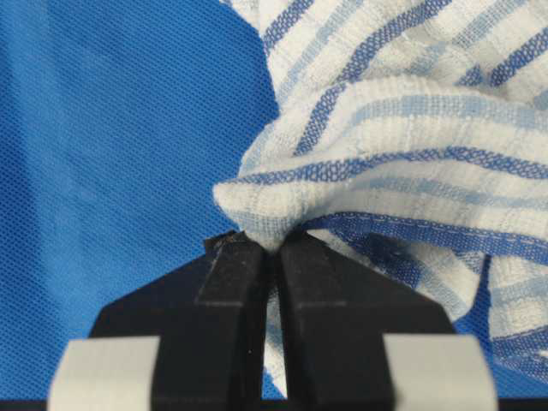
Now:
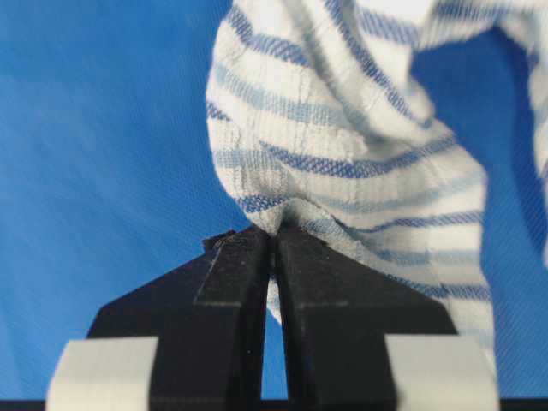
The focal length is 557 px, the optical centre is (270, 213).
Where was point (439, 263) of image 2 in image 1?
out of view
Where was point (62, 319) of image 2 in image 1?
out of view
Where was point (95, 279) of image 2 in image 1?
out of view
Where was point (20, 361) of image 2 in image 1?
out of view
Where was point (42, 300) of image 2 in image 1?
out of view
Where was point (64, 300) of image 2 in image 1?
out of view
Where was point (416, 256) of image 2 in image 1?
out of view
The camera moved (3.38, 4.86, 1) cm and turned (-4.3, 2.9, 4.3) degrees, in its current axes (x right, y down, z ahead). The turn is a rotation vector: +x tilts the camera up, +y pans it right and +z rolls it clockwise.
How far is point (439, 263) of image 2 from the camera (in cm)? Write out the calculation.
Same point in image 1: out of view, so can't triangulate
Depth ≈ 16.7 cm
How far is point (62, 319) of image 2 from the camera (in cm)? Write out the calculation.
Same point in image 1: out of view, so can't triangulate
Depth ≈ 18.2 cm
